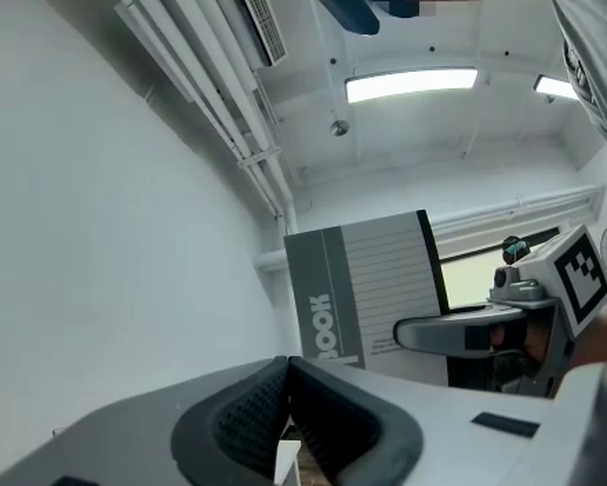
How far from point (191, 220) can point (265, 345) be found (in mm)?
1242

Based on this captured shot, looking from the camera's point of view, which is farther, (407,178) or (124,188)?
(407,178)

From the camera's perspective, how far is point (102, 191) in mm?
575

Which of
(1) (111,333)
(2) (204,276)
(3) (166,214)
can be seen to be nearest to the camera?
(1) (111,333)

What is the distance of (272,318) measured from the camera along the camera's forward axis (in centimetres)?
191.5

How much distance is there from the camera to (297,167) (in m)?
2.17

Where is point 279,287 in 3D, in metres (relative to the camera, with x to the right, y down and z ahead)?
(-0.244, 0.459, 2.080)

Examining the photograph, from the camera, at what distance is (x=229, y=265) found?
139.4 centimetres

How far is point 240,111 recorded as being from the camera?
1.22 meters

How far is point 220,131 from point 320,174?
4.164ft

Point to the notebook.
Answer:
[373, 293]

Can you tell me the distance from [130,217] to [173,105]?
0.78 m

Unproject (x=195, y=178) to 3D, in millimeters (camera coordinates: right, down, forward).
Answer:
(-654, -402, 1151)

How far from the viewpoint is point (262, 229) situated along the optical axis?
79.05 inches

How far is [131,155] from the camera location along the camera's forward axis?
712 mm

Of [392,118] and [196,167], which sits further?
[392,118]

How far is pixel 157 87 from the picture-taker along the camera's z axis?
0.87 meters

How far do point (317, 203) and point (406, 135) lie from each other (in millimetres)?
1170
